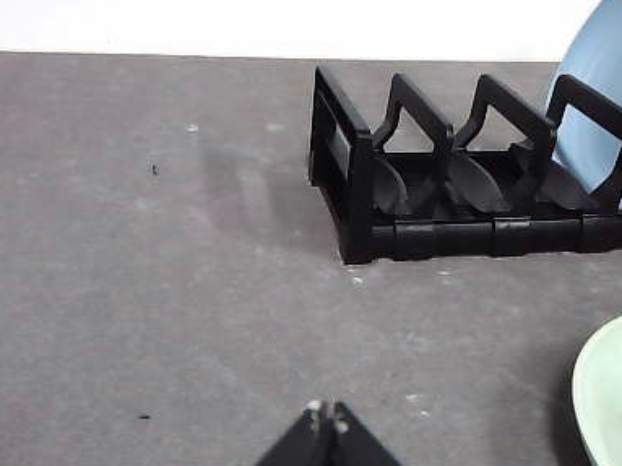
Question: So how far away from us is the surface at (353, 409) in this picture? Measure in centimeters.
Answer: 31.3 centimeters

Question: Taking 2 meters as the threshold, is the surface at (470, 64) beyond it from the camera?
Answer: No

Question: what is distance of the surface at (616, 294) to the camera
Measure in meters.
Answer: 0.410 meters

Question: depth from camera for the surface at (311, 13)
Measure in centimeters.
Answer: 77.1 centimeters

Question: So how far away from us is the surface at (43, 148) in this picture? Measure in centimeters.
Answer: 52.9 centimeters

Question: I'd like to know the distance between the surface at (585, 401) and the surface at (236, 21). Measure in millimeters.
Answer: 577 millimeters

